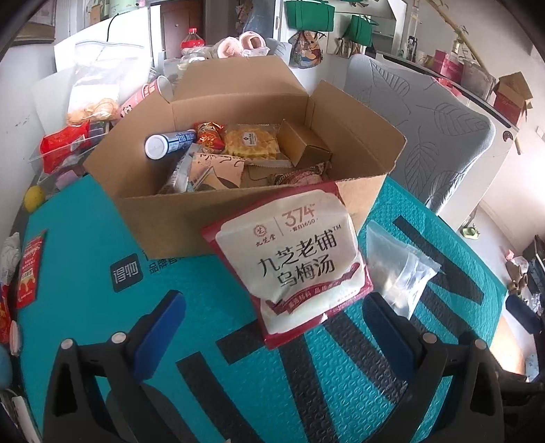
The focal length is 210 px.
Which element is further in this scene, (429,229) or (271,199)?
(429,229)

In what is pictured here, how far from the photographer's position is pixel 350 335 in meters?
0.16

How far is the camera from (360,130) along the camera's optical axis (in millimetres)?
209

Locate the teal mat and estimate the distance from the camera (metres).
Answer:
[98,307], 0.151 metres

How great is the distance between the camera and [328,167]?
281mm

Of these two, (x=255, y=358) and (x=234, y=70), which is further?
(x=234, y=70)

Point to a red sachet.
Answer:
(29,269)

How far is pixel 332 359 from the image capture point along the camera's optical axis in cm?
14.4

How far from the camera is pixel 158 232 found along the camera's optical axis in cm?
16.3

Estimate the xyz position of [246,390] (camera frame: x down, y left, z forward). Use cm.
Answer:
(12.8, 2.0, 12.5)

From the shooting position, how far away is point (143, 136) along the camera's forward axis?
0.652 ft

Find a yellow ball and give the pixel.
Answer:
[33, 198]

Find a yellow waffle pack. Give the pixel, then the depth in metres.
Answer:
(251, 142), 0.295 metres

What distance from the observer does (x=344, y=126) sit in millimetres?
237

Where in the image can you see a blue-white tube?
[167, 142]

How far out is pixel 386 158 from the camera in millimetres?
174

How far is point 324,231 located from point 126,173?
175 mm

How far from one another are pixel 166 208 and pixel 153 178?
111mm

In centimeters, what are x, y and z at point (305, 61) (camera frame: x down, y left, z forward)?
(-147.7, -29.7, 154.1)

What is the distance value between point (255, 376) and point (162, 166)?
0.854 feet

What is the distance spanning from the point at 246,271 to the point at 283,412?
0.382ft

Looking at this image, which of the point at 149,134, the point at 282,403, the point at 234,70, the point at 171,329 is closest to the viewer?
the point at 171,329

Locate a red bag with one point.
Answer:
(64, 143)
